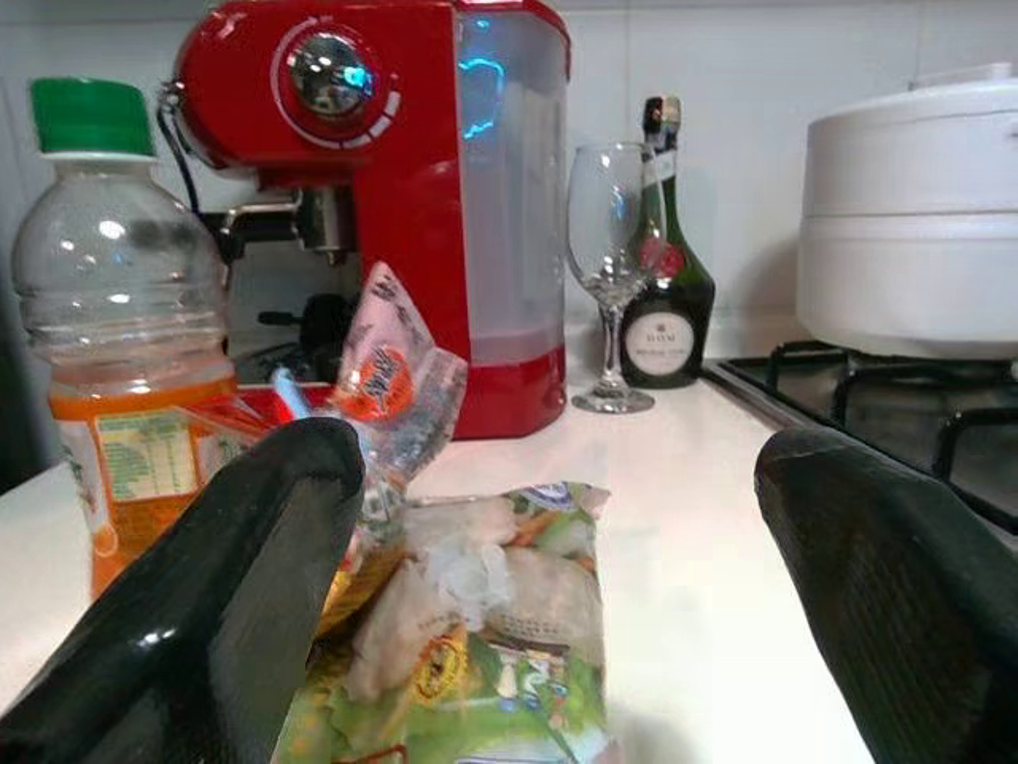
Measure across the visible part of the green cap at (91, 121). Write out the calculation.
True span ≈ 2.0 cm
Endpoints: (91, 150), (93, 80)
Span in pixels = √((93 - 91)² + (150 - 80)²) = 70 px
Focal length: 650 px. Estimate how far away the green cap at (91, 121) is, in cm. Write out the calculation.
Distance from the camera = focal length × true span / span in pixels = 650 × 2.0 / 70 = 18.6 cm
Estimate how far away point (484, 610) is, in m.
0.182
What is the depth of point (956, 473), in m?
0.332
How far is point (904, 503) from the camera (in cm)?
6.9
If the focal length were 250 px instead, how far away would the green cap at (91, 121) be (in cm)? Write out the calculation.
Distance from the camera = focal length × true span / span in pixels = 250 × 2.0 / 70 = 7.1 cm
